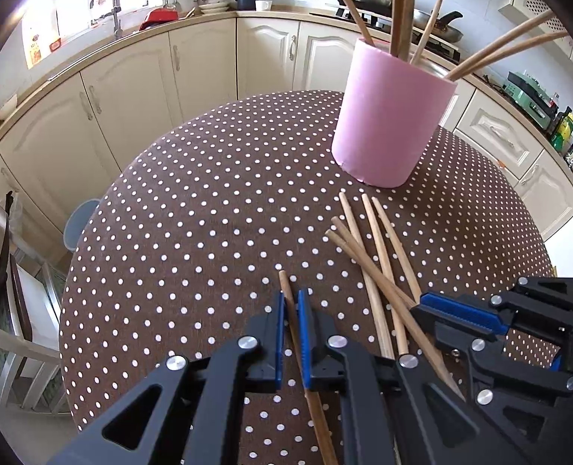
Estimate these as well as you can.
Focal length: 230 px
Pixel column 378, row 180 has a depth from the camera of 177 mm.
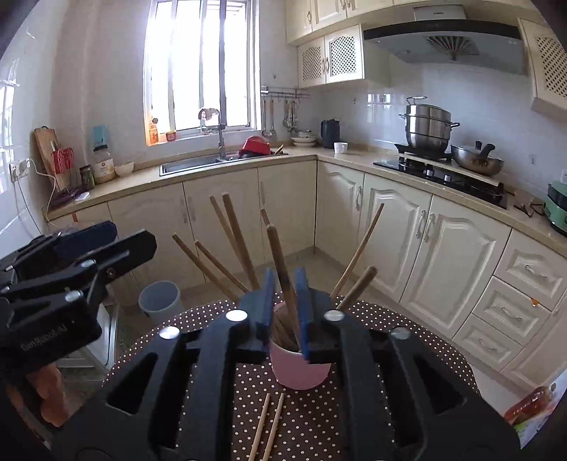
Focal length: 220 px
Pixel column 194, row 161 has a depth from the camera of 1328 mm.
